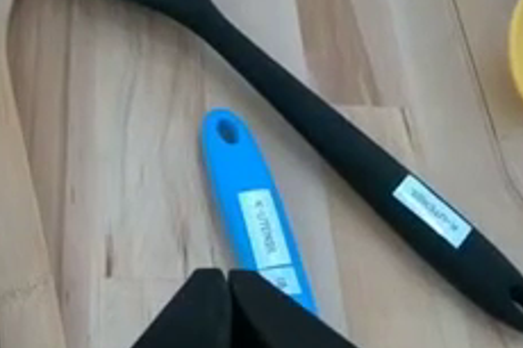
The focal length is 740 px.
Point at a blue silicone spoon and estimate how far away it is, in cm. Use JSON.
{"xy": [255, 235], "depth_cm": 25.2}
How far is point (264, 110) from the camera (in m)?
0.29
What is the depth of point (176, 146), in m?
0.28
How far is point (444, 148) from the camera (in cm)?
29.7
